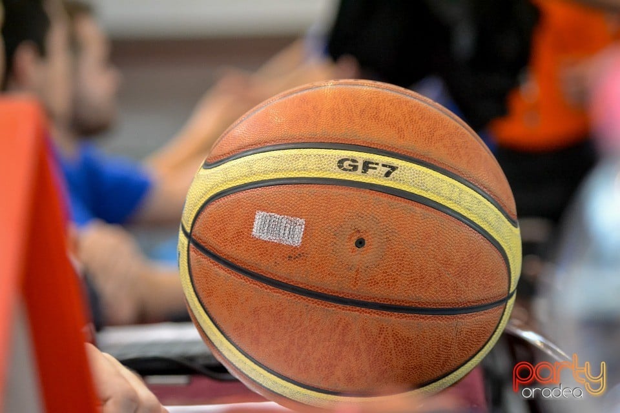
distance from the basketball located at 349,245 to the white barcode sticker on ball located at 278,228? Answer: Around 2.0 in
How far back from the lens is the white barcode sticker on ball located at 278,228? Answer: Around 28.6 in
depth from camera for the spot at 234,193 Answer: Around 29.5 in
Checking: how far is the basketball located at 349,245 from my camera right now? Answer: Around 28.2 in
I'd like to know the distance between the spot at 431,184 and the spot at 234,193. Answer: Around 5.7 in
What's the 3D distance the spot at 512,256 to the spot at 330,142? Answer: Around 6.4 in
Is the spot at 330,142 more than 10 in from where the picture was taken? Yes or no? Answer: Yes
